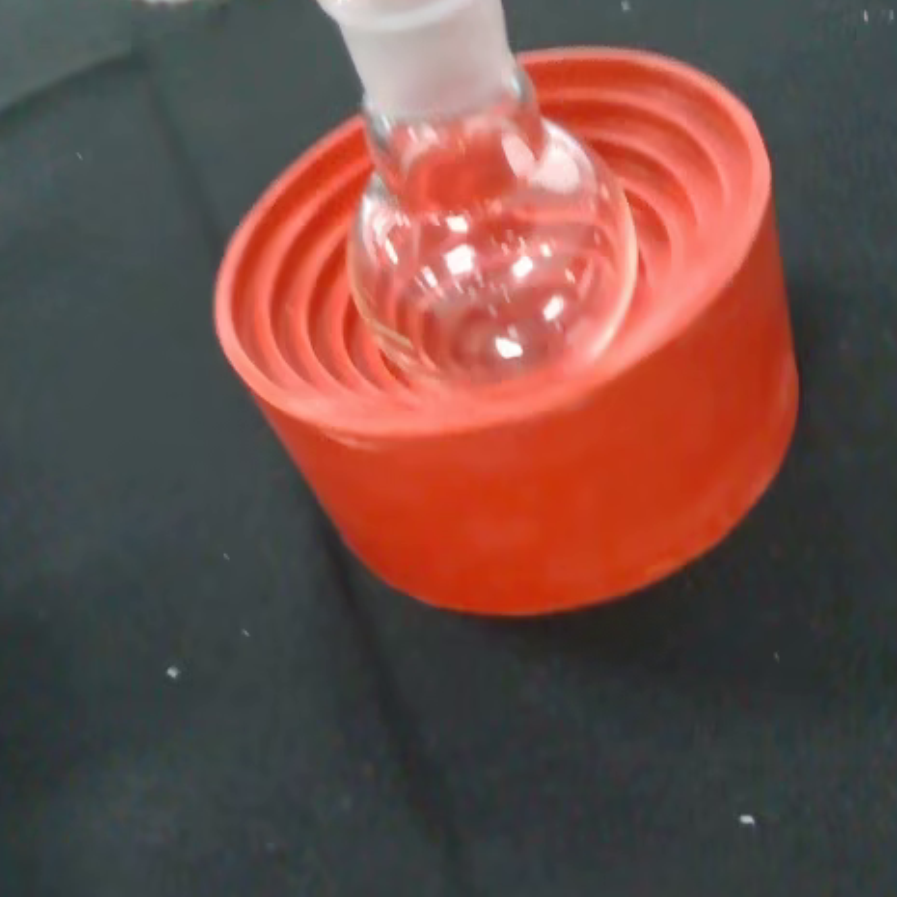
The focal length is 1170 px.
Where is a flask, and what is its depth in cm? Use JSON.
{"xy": [492, 244], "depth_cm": 18.3}
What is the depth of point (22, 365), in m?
0.295
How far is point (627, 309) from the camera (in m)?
0.187
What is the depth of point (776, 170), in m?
0.256
